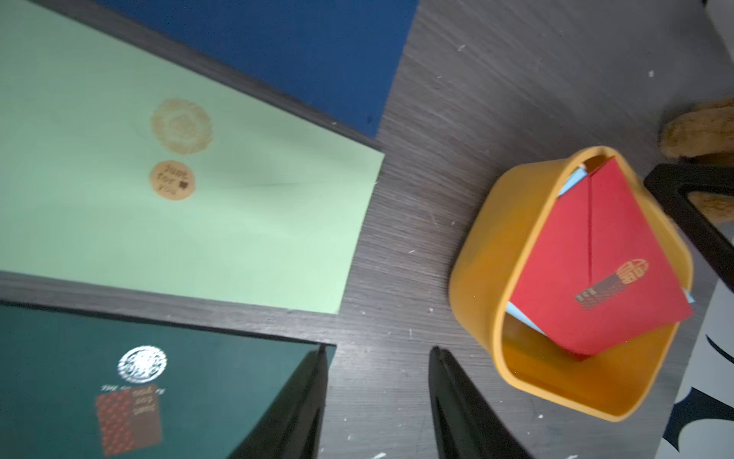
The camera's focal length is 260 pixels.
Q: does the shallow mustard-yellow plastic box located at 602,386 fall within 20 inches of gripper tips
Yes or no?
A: yes
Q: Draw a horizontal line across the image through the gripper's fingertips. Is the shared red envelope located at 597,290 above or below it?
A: above
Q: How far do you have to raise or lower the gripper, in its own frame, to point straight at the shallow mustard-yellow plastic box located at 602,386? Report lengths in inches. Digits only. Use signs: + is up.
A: -5.7
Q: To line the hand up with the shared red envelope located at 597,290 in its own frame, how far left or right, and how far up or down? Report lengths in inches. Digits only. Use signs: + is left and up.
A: -7.2, -2.1
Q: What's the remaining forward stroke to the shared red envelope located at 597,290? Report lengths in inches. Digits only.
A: 3.9
